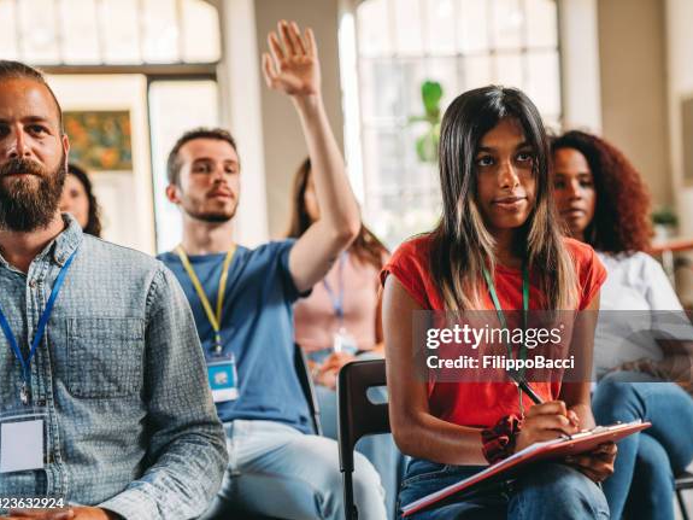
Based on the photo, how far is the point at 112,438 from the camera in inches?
57.3

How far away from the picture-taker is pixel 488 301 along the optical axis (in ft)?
4.66

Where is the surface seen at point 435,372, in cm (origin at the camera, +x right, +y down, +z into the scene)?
(16, 20, 138)

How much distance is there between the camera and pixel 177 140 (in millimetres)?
2558

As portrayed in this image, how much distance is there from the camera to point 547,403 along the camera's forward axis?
1221mm

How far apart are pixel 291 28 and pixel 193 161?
691 mm

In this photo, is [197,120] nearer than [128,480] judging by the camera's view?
No

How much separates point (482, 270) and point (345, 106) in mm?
4429

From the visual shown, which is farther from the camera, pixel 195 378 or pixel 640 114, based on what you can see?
pixel 640 114

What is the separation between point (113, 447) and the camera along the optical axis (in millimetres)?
1457

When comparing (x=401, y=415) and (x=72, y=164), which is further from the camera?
(x=72, y=164)

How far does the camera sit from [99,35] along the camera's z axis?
569 centimetres

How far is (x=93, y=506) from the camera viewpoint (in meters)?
1.40

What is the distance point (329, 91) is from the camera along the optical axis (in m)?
5.61

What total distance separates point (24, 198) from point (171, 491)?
23.8 inches

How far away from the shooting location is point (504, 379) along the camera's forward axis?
137 centimetres

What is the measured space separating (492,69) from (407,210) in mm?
1435

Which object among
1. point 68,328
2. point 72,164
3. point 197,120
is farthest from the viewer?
point 197,120

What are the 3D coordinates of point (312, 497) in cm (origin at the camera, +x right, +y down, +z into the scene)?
(-8, 59, 190)

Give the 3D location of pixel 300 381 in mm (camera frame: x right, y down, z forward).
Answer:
(-139, 369, 2314)

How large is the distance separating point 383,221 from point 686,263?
2.43m

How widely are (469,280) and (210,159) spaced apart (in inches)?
49.5

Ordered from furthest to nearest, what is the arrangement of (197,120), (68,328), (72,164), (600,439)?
(197,120)
(72,164)
(68,328)
(600,439)
